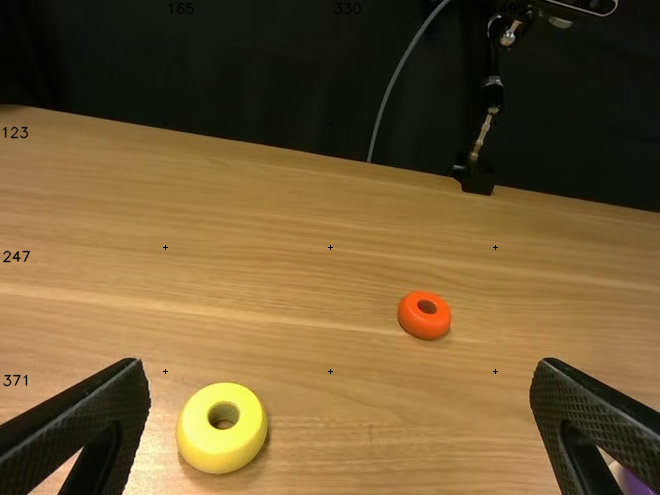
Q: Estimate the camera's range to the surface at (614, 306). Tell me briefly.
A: Depth: 41.7 cm.
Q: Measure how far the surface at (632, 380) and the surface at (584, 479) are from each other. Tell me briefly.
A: Estimated: 34.3 cm.
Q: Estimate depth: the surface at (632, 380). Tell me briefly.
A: Roughly 33.1 cm.
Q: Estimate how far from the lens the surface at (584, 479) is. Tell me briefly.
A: Looks like 6.6 cm.
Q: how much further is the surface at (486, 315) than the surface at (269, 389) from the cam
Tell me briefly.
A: About 10.4 cm further away.
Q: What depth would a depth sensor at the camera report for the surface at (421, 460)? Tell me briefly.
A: Close to 23.9 cm.
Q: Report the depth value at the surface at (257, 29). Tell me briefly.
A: About 59.0 cm.
